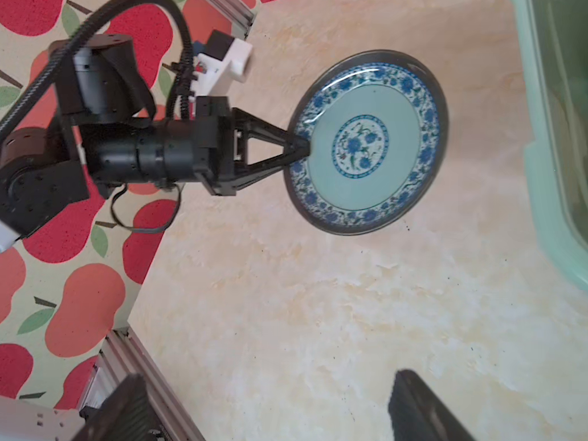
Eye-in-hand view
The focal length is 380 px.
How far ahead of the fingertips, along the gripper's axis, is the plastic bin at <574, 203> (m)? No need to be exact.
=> 0.09 metres
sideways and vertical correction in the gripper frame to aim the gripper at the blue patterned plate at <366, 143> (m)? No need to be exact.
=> right 0.09 metres, then down 0.04 metres
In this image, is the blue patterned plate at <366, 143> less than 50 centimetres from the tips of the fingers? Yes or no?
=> yes
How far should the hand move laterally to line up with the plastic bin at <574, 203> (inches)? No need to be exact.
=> right 6 inches
